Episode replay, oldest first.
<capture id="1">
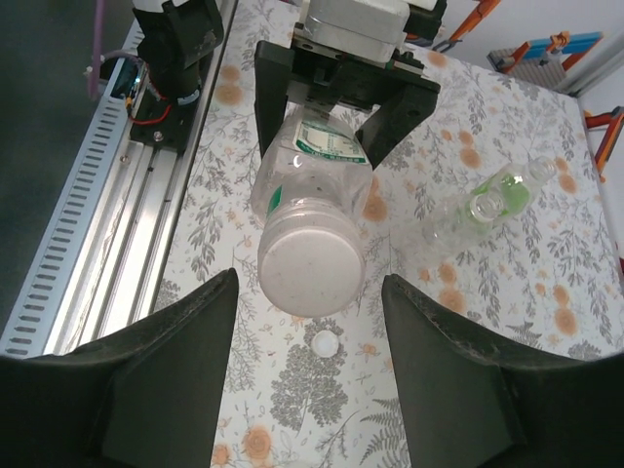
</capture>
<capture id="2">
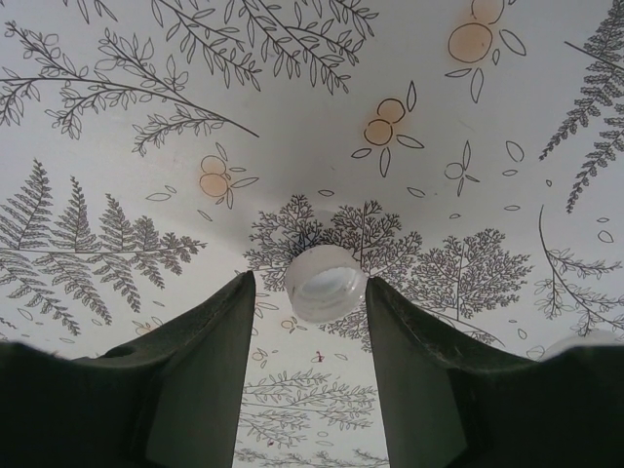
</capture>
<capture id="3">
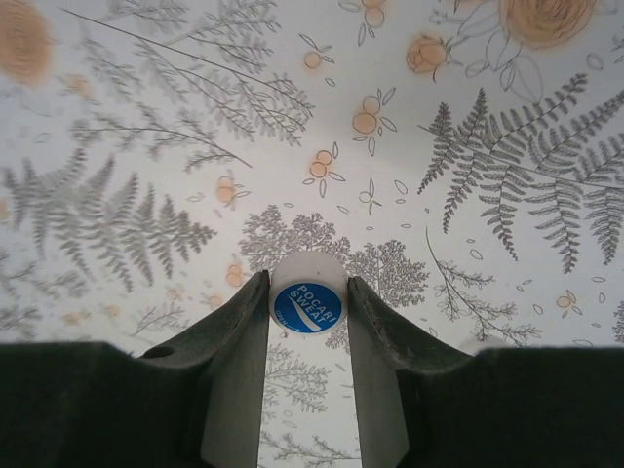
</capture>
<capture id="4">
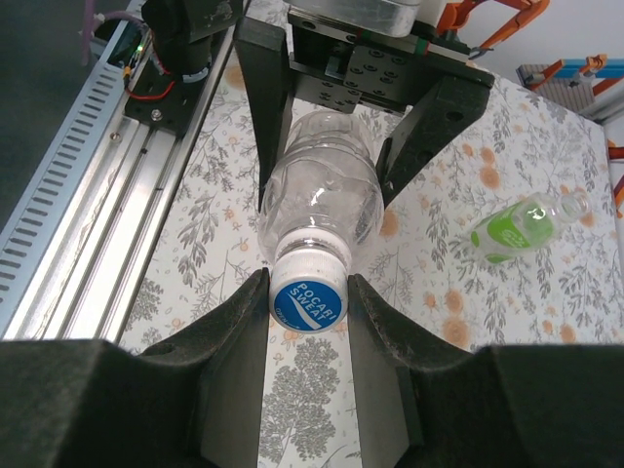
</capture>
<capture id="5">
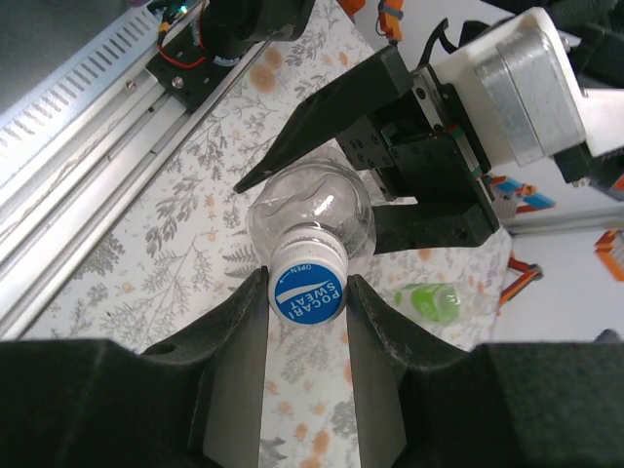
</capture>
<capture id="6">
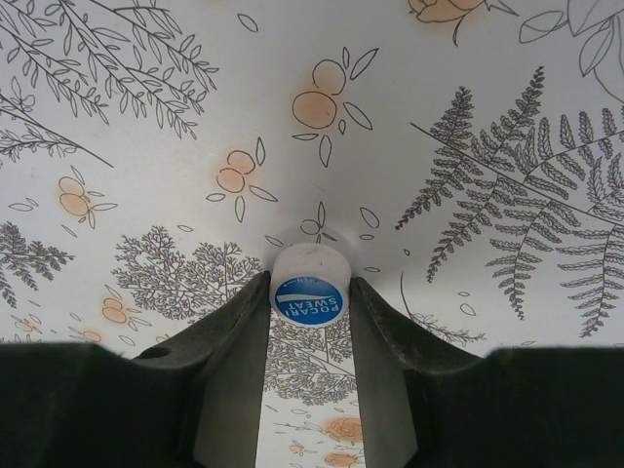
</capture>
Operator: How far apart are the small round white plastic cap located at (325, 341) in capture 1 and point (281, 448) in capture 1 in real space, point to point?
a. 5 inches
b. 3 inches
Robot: a
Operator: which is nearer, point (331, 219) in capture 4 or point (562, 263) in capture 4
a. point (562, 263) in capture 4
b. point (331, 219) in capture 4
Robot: b
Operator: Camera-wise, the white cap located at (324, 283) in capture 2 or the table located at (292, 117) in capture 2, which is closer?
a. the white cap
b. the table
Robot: b
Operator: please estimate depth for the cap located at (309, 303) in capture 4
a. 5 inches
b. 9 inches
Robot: a
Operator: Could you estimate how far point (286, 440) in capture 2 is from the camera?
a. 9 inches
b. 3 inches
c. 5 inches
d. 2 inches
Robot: a
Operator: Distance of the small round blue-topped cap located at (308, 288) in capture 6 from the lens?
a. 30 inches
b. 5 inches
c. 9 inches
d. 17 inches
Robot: b
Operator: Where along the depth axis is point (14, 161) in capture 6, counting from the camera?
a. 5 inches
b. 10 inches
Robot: a
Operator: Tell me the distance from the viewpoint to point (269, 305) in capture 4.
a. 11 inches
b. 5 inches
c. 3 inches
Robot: b
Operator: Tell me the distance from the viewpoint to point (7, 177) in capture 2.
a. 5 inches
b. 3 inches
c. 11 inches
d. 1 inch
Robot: a
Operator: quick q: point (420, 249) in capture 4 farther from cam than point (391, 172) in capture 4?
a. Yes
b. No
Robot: a
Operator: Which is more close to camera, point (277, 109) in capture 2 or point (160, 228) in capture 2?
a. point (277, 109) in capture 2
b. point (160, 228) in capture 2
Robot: a
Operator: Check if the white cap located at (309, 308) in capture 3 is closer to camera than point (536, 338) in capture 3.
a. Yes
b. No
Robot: a
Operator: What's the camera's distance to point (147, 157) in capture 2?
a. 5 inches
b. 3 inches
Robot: a
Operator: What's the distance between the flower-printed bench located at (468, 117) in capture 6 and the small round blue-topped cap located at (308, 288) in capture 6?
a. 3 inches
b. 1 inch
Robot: a
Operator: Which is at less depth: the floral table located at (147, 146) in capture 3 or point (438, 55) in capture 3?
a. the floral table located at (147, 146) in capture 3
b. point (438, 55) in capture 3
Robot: b
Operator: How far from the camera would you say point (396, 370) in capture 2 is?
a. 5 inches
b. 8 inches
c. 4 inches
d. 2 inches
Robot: c
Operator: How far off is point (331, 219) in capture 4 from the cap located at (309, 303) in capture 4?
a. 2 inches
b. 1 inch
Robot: a
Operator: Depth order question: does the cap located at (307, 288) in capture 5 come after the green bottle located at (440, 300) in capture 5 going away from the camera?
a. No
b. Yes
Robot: a
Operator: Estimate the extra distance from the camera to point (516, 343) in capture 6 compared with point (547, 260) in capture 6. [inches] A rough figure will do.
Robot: 1 inch.
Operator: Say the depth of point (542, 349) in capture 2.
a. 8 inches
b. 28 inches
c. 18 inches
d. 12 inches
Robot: a
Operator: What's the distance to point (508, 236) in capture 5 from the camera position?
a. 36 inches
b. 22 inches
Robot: a
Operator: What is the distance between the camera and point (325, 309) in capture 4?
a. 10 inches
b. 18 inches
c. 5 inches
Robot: c
